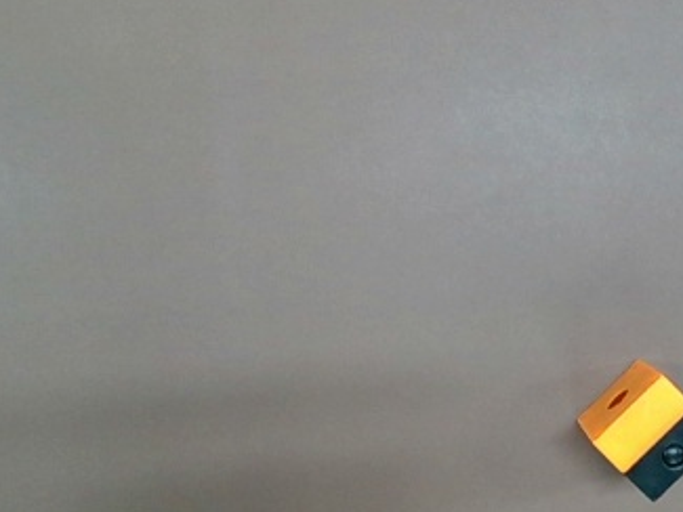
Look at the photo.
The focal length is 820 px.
[request] Point to the orange square block, then give the depth in millimetres.
[reply] (644, 429), 556 millimetres
